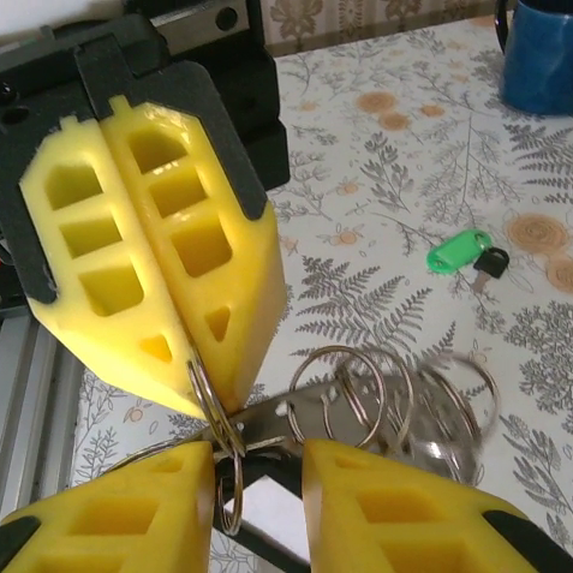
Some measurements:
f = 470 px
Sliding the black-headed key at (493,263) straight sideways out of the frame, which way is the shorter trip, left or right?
right

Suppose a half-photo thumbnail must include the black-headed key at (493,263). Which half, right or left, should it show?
right

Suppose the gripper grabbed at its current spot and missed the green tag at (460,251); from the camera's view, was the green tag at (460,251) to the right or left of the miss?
right

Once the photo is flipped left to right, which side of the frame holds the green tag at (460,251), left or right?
left

